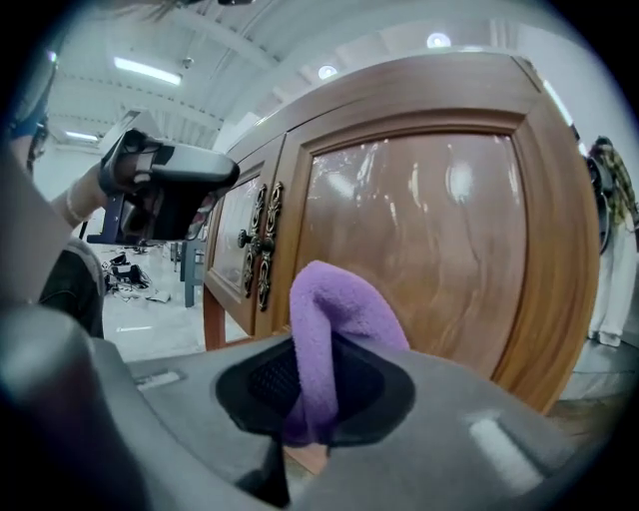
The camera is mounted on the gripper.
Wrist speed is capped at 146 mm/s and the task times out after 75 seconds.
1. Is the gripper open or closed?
The gripper looks closed around something.
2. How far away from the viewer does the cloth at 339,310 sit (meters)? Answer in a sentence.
I'd estimate 0.09 meters.
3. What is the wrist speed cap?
The wrist speed is capped at 146 mm/s.
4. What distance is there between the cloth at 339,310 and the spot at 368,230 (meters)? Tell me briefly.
approx 0.06 meters
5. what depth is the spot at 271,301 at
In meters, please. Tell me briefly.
Estimated at 0.16 meters.
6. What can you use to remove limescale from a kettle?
White vinegar or citric acid
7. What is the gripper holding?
It is holding a soft purple cloth.
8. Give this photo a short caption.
Wiping down a wooden cabinet
